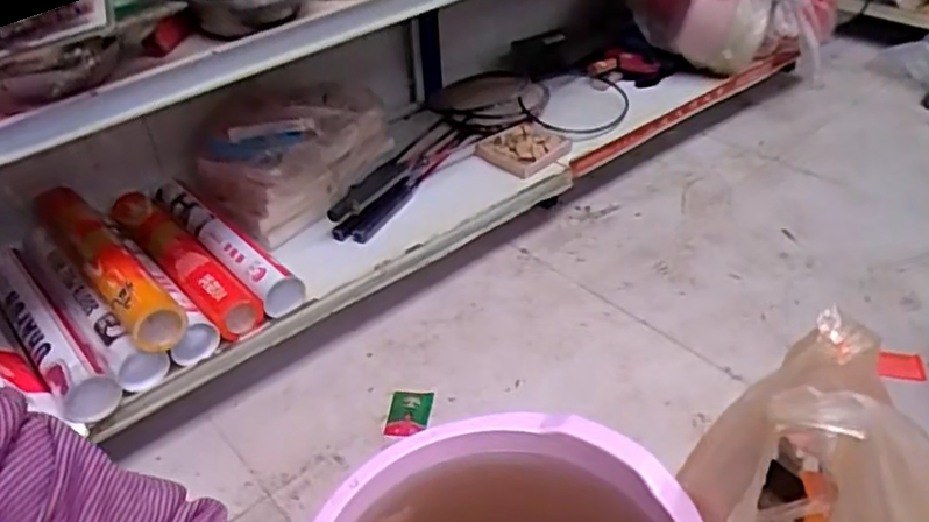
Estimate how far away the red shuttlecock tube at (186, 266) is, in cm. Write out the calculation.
Opposite edges: (125, 193), (252, 331)
Actual span ≈ 27.7 cm
Apparent span = √((252 − 125)² + (331 − 193)²) = 188 px
Focal length ≈ 730 px
Distance = focal length × actual span / apparent span = 730 × 27.7 / 188 = 107.6 cm
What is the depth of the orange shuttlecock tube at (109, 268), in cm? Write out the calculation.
Opposite edges: (43, 192), (174, 345)
Actual span ≈ 27.7 cm
Apparent span = √((174 − 43)² + (345 − 192)²) = 201 px
Distance = focal length × actual span / apparent span = 730 × 27.7 / 201 = 100.6 cm
